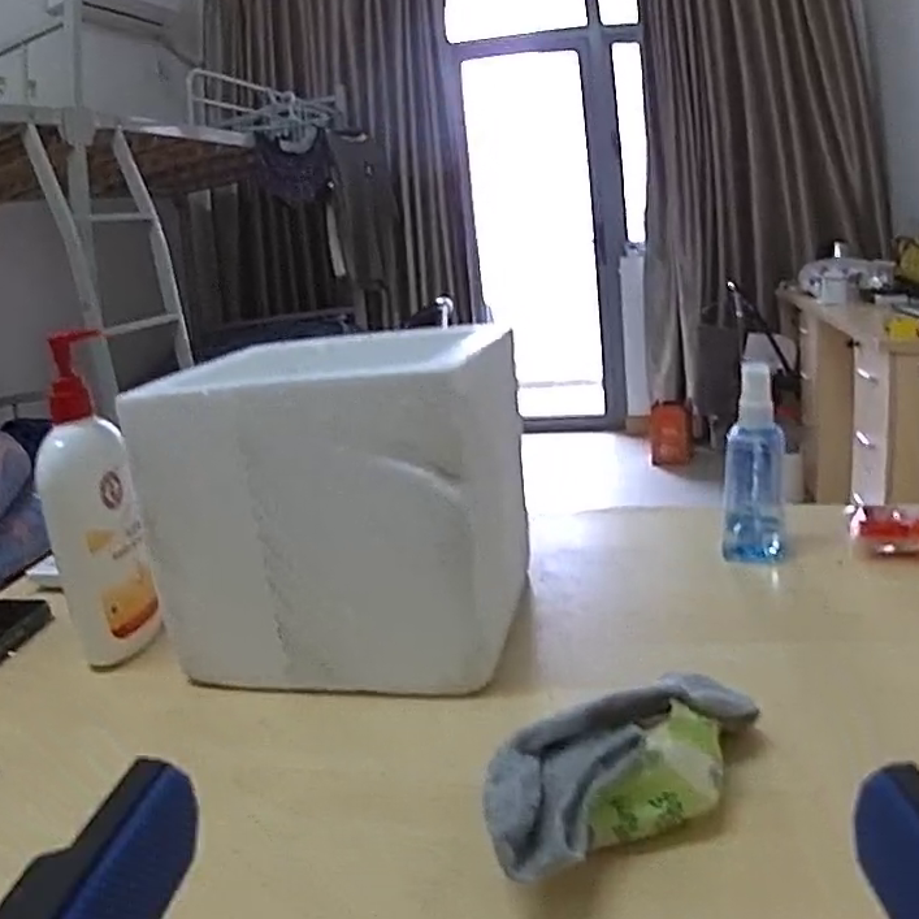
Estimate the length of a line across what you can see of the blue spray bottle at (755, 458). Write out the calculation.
True size ≈ 13.4 cm
Edges: (755, 359), (755, 564)
Size in the image = 564 - 359 = 205 px
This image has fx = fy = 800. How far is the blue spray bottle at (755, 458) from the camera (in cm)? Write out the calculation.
Depth = focal length · true size / size in the image = 800 · 13.4 / 205 = 52.3 cm
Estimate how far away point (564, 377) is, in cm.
397.8
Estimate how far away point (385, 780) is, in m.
0.327
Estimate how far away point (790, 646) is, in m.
0.406
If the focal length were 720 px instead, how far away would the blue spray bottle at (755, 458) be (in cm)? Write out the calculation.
Depth = focal length · true size / size in the image = 720 · 13.4 / 205 = 47.1 cm
